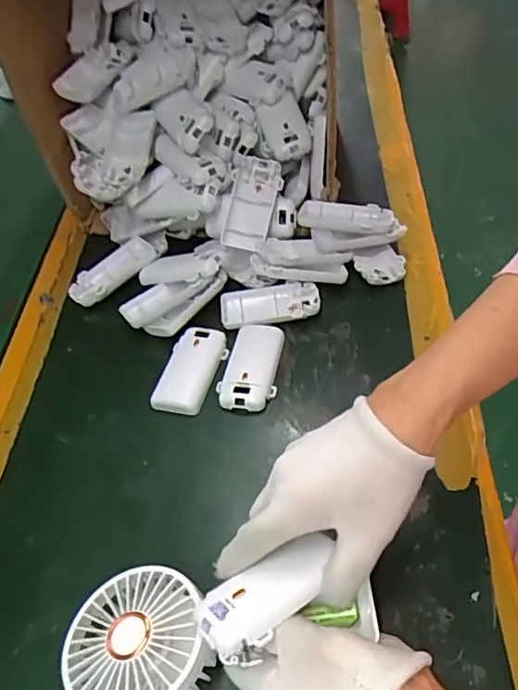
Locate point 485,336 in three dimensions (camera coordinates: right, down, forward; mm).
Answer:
(132, -4, 310)

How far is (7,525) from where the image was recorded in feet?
1.38

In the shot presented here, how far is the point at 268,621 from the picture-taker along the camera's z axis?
0.28m

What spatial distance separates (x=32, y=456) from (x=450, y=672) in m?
0.36

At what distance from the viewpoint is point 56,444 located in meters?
0.47

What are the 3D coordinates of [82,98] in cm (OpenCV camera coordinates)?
(-17.4, -24.2, 60.2)

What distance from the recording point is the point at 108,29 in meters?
0.65

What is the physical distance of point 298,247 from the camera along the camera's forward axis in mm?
575

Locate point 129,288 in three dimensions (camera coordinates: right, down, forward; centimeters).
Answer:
(-13.0, -5.4, 58.1)

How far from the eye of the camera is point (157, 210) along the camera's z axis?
0.60 m

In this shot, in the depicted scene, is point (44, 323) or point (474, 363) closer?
point (474, 363)

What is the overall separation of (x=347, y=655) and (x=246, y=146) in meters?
0.50

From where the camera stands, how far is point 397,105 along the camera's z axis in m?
0.78

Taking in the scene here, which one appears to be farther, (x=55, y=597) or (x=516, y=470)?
(x=516, y=470)

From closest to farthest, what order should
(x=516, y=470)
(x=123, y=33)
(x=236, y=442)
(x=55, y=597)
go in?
(x=55, y=597), (x=236, y=442), (x=123, y=33), (x=516, y=470)

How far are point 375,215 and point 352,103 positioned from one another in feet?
0.88

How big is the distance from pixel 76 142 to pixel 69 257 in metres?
0.12

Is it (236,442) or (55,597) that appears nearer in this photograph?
(55,597)

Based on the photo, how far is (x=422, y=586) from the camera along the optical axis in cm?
34.5

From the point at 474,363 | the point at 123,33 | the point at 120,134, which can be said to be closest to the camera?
the point at 474,363

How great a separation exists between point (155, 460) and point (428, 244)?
0.35 m

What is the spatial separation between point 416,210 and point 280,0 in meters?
0.25

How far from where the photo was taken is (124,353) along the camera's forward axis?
0.54m
